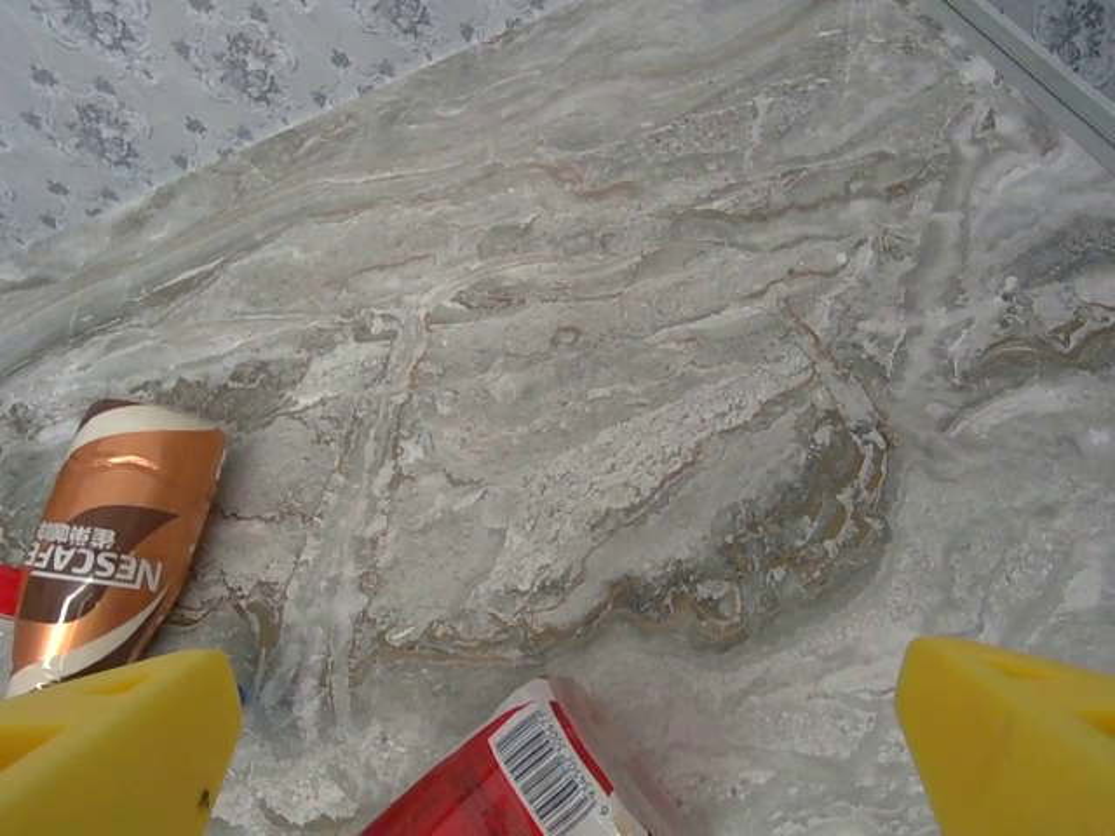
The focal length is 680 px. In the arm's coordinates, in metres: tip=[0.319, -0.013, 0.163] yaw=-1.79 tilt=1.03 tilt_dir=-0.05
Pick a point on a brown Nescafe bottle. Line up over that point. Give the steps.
Brown Nescafe bottle: pixel (107, 565)
Where the gripper would land: (702, 771)
Offset right in the picture ≈ -0.213 m
Offset up in the picture ≈ 0.075 m
Picture right, in the arm's axes = (cos(yaw), sin(yaw)) = (cos(-1.79), sin(-1.79)) = (-0.217, -0.976)
Picture up, in the arm's axes = (-sin(yaw), cos(yaw)) = (0.976, -0.217)
Move = offset right × picture right + offset up × picture up = -0.213 × (-0.217, -0.976) + 0.075 × (0.976, -0.217) = (0.119, 0.192) m
Target = tip + move = (0.319, -0.013) + (0.119, 0.192) = (0.438, 0.179) m
Length of the move = √(0.119² + 0.192²) = 0.226 m
Lined up before the move (within 0.02 m)? 0.226 ≥ 0.02, so no
